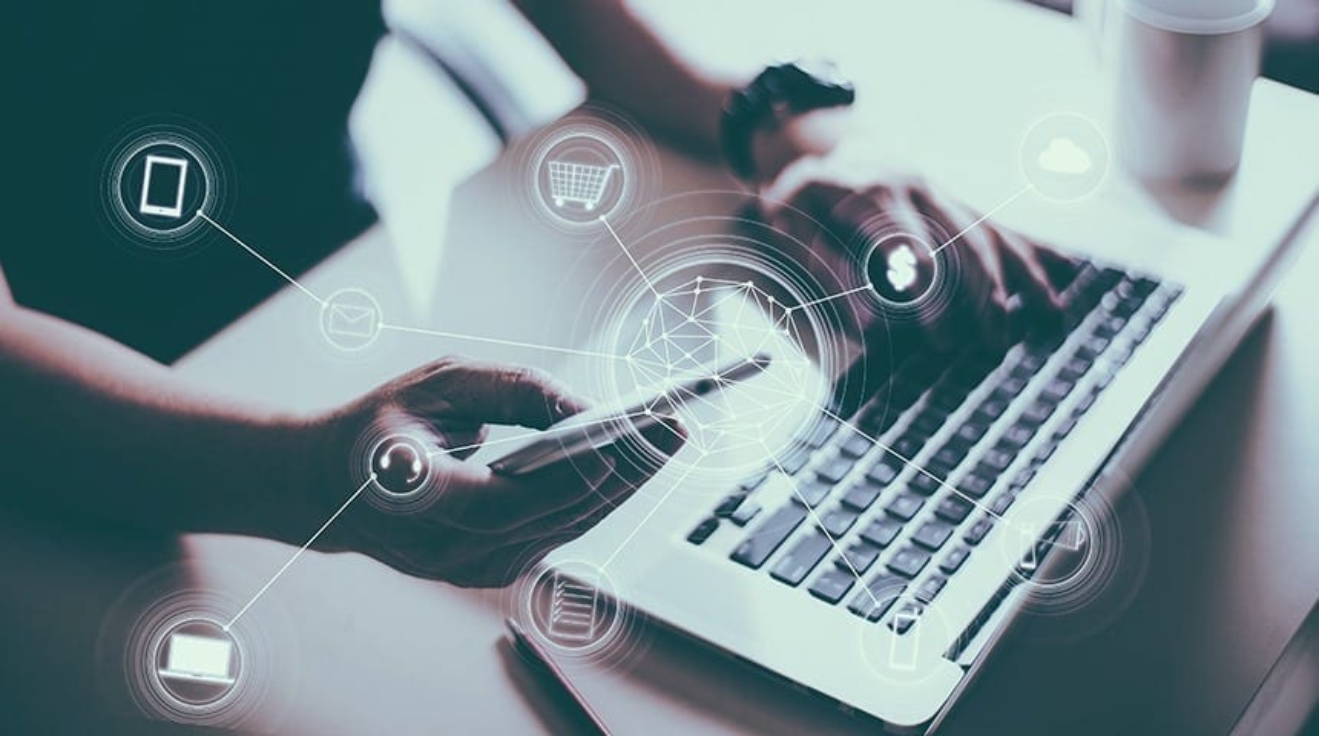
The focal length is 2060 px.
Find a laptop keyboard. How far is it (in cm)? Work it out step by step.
Position in the image: (931, 460)
Edge pixels: (770, 575), (1170, 285)
Size in pixels = sqrt((1170 - 770)^2 + (575 - 285)^2) = 494 px
True size: about 19.6 cm
Depth = focal length * true size / size in pixels = 2060 * 19.6 / 494 = 81.7 cm
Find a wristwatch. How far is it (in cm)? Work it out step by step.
Position in the image: (778, 105)
Edge pixels: (720, 143), (836, 68)
Size in pixels = sqrt((836 - 720)^2 + (143 - 68)^2) = 138 px
True size: about 6.7 cm
Depth = focal length * true size / size in pixels = 2060 * 6.7 / 138 = 100.0 cm
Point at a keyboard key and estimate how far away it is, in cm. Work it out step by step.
Position in the image: (769, 535)
Edge pixels: (740, 563), (801, 508)
Size in pixels = sqrt((801 - 740)^2 + (563 - 508)^2) = 82 px
True size: about 3.2 cm
Depth = focal length * true size / size in pixels = 2060 * 3.2 / 82 = 80.4 cm
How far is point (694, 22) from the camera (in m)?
1.056
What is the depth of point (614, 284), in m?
0.894
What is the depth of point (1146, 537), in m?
0.806
